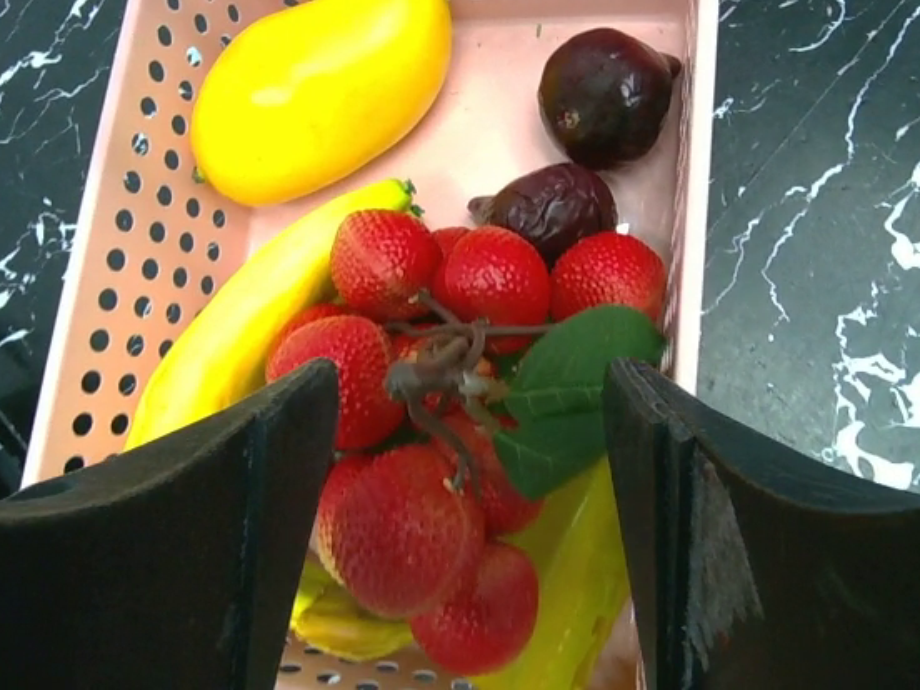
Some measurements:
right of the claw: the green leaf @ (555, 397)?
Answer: yes
